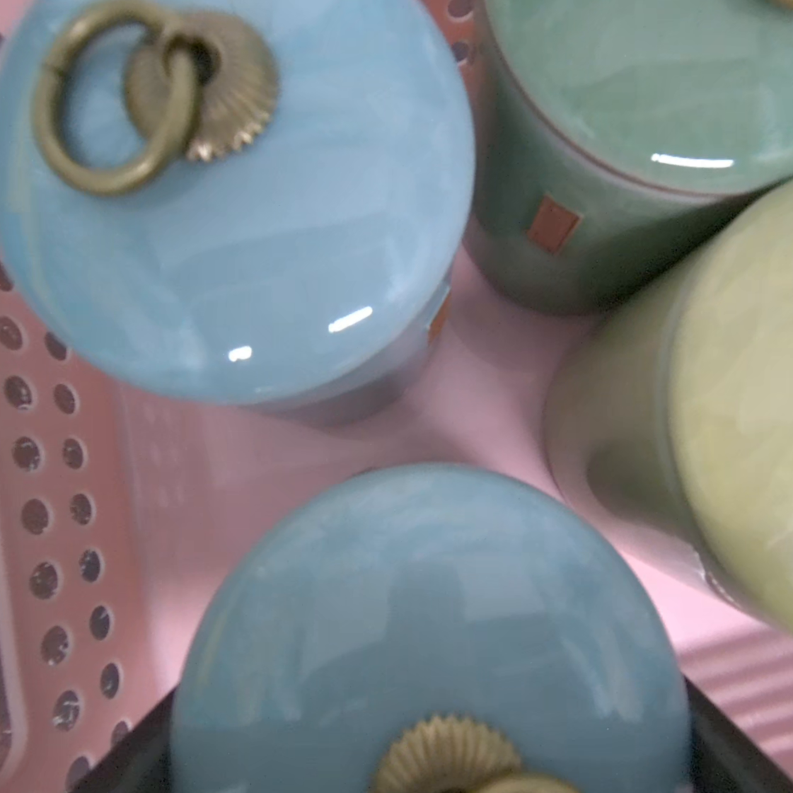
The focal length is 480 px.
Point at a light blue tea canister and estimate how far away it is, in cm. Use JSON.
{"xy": [433, 677], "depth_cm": 6.4}
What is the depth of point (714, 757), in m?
0.067
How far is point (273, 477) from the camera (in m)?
0.156
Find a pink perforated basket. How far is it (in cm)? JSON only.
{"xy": [8, 518], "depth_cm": 11.2}
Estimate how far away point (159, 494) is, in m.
0.154
